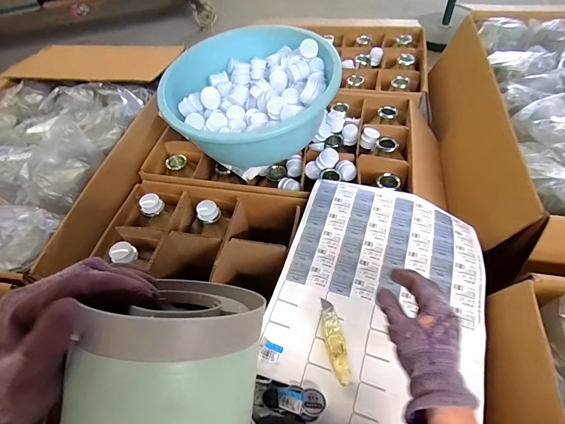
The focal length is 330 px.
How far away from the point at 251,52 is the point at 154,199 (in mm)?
418

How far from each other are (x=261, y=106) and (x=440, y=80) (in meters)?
0.654

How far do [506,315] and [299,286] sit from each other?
0.978 ft

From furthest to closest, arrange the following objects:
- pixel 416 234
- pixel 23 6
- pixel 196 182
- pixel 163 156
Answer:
pixel 23 6 > pixel 163 156 > pixel 196 182 > pixel 416 234

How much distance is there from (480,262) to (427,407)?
312 mm

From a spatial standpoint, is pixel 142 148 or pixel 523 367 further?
pixel 142 148

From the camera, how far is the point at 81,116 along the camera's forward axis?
79.6 centimetres

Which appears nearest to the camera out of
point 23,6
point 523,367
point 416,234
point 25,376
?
point 25,376

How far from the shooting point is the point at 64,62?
1.100 meters

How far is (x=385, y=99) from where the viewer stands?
84.4 cm

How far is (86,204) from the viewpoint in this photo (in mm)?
618

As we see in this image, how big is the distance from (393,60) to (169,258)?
2.680ft

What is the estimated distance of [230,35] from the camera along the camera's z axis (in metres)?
0.757

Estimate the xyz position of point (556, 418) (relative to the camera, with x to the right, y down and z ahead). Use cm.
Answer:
(30.9, 23.3, 37.6)

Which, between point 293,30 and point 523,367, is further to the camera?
point 293,30

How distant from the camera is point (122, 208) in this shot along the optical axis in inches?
26.70

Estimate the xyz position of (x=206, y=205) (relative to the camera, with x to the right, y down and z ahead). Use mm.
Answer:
(-148, -13, 652)

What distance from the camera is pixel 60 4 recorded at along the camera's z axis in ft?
5.452

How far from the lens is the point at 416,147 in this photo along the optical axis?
28.91 inches

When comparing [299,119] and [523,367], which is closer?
[523,367]

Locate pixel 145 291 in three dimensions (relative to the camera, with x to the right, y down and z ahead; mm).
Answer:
(-99, 58, 241)

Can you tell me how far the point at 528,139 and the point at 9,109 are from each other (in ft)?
3.845

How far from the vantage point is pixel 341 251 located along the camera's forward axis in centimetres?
57.2
